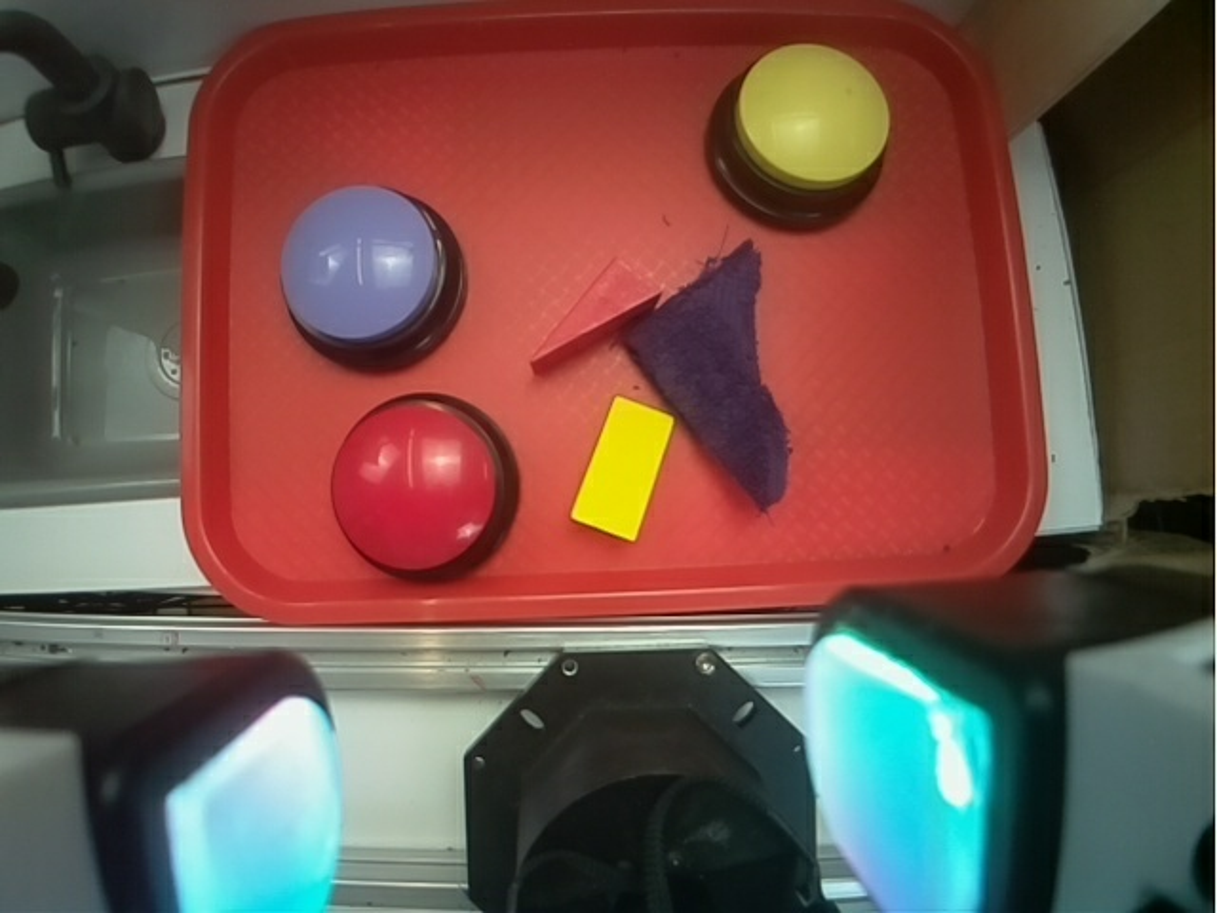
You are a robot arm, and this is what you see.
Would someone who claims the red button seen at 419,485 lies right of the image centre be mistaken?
yes
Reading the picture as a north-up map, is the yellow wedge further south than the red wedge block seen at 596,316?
yes
